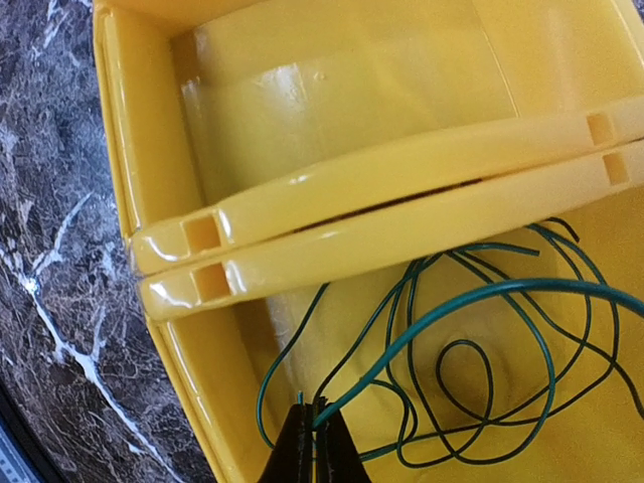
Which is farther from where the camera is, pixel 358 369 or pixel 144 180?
pixel 358 369

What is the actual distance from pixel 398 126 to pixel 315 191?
8.7 cm

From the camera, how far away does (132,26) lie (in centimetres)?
10.9

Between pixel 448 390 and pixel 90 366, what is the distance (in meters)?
0.192

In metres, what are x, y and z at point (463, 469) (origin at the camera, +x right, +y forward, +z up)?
(0.076, 0.136, -0.114)

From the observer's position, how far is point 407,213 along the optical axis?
5.9 centimetres

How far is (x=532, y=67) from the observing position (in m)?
0.120

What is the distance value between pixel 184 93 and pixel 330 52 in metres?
0.068

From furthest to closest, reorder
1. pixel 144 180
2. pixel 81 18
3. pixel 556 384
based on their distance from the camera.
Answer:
pixel 81 18
pixel 556 384
pixel 144 180

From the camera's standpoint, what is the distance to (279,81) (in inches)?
5.35

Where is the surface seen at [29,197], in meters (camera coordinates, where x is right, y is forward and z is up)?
(-0.174, 0.161, 0.028)

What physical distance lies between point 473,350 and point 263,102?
14.0 cm

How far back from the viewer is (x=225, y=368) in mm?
125

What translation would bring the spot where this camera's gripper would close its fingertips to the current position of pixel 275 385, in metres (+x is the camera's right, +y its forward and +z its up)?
(-0.017, 0.052, -0.012)

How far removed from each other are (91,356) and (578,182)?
0.223 m

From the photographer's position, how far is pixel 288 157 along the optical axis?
138 millimetres

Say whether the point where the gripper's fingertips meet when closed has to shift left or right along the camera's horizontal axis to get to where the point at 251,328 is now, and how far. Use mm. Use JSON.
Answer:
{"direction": "left", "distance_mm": 27}

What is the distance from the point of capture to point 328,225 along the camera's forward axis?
0.061m

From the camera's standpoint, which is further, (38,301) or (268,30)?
(38,301)

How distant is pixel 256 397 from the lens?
0.140 meters

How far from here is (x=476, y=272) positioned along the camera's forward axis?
0.431 feet

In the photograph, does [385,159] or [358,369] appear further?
[358,369]

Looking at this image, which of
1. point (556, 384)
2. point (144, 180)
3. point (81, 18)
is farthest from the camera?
point (81, 18)

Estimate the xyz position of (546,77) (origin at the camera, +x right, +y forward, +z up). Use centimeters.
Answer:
(10.6, 11.9, 7.5)

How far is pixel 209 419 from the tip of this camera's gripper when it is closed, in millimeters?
40

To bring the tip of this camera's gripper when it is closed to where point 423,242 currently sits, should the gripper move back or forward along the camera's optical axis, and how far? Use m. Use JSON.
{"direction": "back", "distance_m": 0.034}
